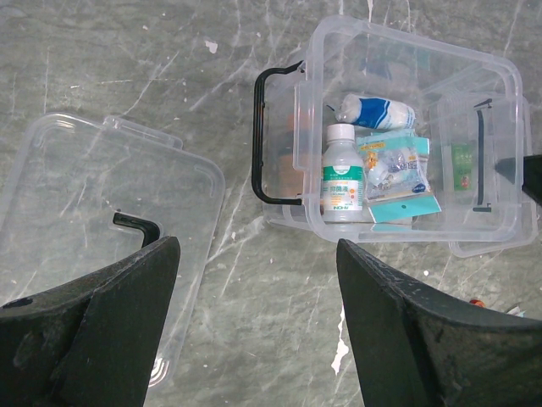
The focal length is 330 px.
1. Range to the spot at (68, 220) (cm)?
28.5cm
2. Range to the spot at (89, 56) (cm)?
29.2cm
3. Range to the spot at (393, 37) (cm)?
25.7cm
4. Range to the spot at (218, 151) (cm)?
33.0cm
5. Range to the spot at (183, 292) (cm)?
31.7cm
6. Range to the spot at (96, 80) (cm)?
29.4cm
